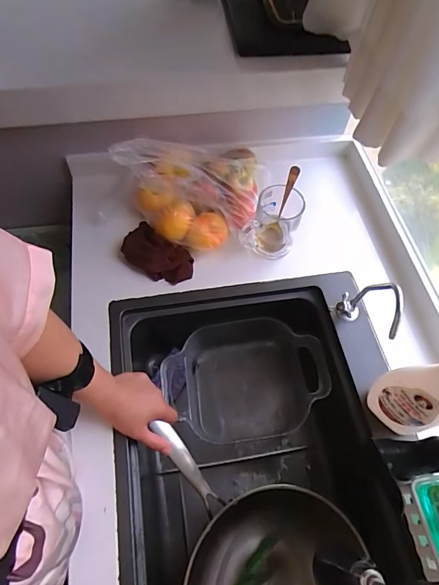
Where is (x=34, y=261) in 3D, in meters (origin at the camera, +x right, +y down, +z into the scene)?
(-0.188, -0.032, 0.397)

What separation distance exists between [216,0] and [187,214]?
0.41 meters

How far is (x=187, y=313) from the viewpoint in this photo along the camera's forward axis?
2.370ft

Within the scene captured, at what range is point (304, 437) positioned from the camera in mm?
776

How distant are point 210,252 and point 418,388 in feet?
1.33

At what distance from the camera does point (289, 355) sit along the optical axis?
834 mm

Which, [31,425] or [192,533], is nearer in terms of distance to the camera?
[31,425]

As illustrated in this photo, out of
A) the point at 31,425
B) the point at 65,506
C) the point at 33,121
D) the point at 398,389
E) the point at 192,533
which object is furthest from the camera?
the point at 192,533

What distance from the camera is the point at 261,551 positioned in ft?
2.20

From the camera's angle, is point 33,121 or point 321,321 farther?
point 321,321

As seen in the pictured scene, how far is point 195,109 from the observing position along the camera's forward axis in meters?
0.69

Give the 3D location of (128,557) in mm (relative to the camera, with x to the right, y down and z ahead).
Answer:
(-122, 354, 520)

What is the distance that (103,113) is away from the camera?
2.137 ft

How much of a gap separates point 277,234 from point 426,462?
0.43 m

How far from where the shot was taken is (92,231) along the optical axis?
73.1cm

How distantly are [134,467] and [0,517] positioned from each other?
11.82 inches

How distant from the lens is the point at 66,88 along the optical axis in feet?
2.01

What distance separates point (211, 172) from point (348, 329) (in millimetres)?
379

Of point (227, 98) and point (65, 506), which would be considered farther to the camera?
point (227, 98)

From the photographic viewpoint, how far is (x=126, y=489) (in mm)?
556

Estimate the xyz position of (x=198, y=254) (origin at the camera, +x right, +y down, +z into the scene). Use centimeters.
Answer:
(-4.0, -7.0, 71.6)

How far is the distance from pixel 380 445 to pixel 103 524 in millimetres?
389

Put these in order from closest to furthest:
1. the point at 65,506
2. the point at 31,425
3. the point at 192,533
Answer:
the point at 31,425, the point at 65,506, the point at 192,533
